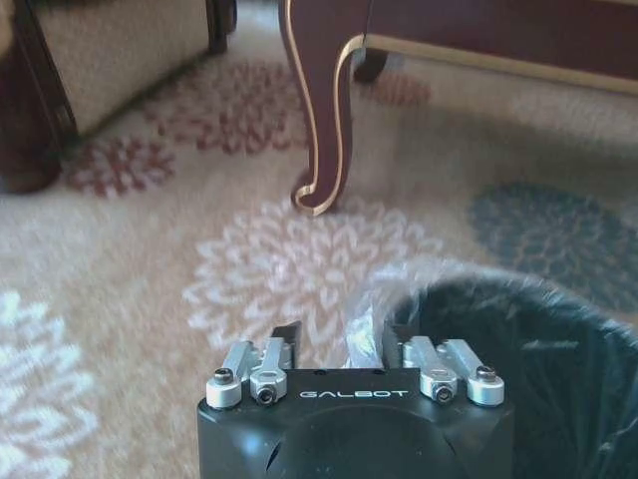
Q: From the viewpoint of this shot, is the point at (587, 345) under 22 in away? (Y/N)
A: Y
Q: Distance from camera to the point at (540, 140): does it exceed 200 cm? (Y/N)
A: N
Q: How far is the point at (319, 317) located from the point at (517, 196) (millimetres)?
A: 565 mm
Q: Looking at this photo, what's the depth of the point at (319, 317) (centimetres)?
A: 56.4 cm
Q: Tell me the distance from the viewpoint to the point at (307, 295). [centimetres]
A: 59.1 cm
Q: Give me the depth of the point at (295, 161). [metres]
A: 0.861 m
